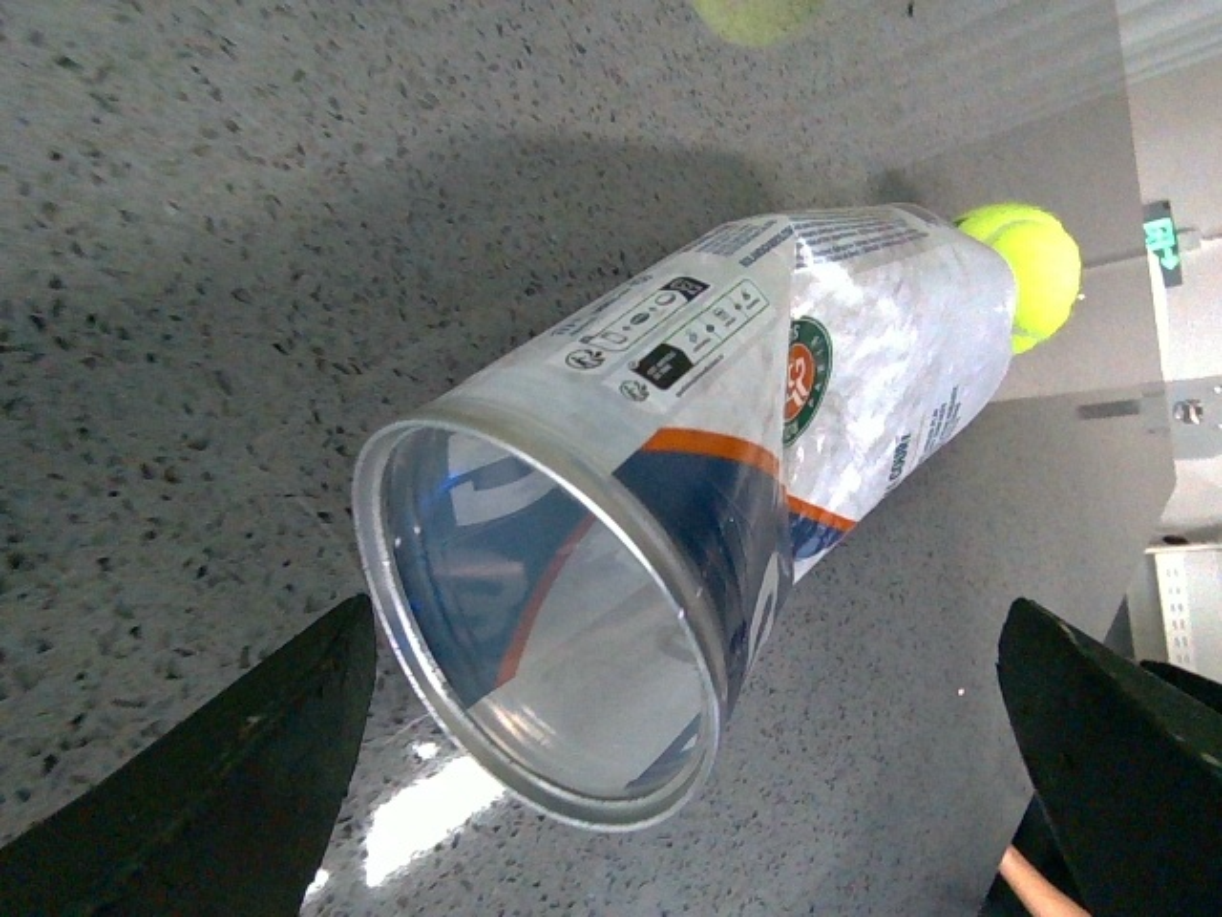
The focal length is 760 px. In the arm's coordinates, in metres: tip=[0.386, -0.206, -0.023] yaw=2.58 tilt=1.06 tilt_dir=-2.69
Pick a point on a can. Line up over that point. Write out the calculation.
Can: pixel (669, 402)
Where the gripper would land: (676, 630)
Gap right in the image ≈ 0.001 m
Gap up in the image ≈ 0.034 m
Image right, in the arm's axes = (cos(yaw), sin(yaw)) = (cos(2.58), sin(2.58)) = (-0.846, 0.533)
Image up, in the arm's axes = (-sin(yaw), cos(yaw)) = (-0.533, -0.846)
Move = gap right × image right + gap up × image up = 0.001 × (-0.846, 0.533) + 0.034 × (-0.533, -0.846) = (-0.019, -0.028) m
New position = tip + move = (0.386, -0.206) + (-0.019, -0.028) = (0.367, -0.234) m
Length of the move = √((-0.019)² + (-0.028)²) = 0.034 m
Lined up before the move (within 0.02 m)? 0.034 ≥ 0.02, so no
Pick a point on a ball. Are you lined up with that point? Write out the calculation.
Ball: pixel (1024, 234)
Where the gripper would land: (676, 630)
Gap right in the image ≈ 0.231 m
Gap up in the image ≈ 0.182 m
Image right, in the arm's axes = (cos(yaw), sin(yaw)) = (cos(2.58), sin(2.58)) = (-0.846, 0.533)
Image up, in the arm's axes = (-sin(yaw), cos(yaw)) = (-0.533, -0.846)
Move = gap right × image right + gap up × image up = 0.231 × (-0.846, 0.533) + 0.182 × (-0.533, -0.846) = (-0.292, -0.031) m
New position = tip + move = (0.386, -0.206) + (-0.292, -0.031) = (0.094, -0.237) m
Length of the move = √((-0.292)² + (-0.031)²) = 0.294 m
Lined up (within 0.02 m)? 0.294 ≥ 0.02, so no
